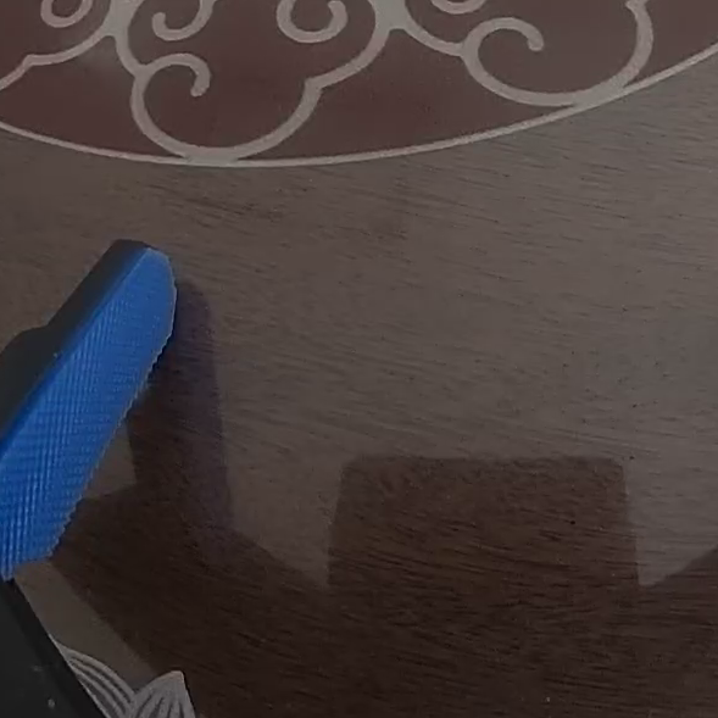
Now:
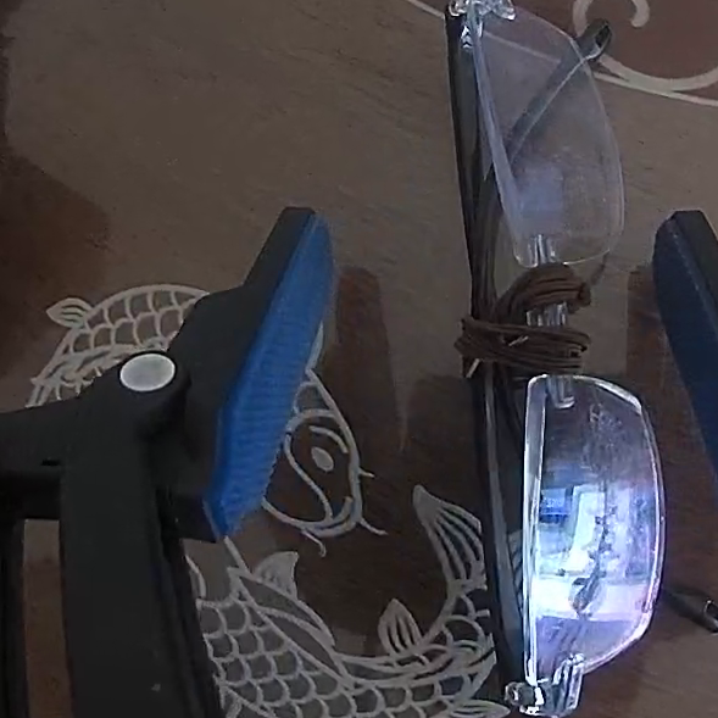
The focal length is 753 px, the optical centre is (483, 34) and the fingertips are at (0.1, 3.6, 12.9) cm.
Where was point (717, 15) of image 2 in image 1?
[287, 61]
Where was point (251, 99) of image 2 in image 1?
out of view
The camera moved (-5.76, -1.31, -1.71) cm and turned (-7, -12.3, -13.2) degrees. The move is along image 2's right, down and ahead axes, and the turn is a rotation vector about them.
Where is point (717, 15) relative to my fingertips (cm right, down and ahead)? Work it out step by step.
Match in image 1: (287, 61)
Lens distortion: small
Without the rotation = (287, 61) rotated by (7, 12.3, 13.2) degrees = (461, -56)
Parallax in x = 461 - 717 = -256 px
Pixels from centre = 461 - 483 = -22 px
Depth = (focal length * move right - pixels from centre * move ahead) / parallax = (753 * (-5.76) - (-22) * (-1.71)) / (-256) = (-4337.28 - 37.62) / (-256) = -4374.9 / (-256) = 17.1 cm
Right of the camera: about 5.5 cm
Down from the camera: about -0.4 cm
From the fingertips = (right, down, depth) - fingertips = (5.5, -0.4, 17.1) - (0.1, 3.6, 12.9) = (5.4, -4.0, 4.2) cm
Would closing now pinch that exact spot? no
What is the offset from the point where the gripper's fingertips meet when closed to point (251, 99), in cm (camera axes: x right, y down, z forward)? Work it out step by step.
Match in image 1: out of view, so can't triangulate
Depth: about 15.8 cm
Right of the camera: about -5.1 cm
Down from the camera: about 1.4 cm
From the fingertips = (right, down, depth) - fingertips = (-5.1, 1.4, 15.8) - (0.1, 3.6, 12.9) = (-5.2, -2.2, 2.9) cm
Would closing now pinch that exact spot? no
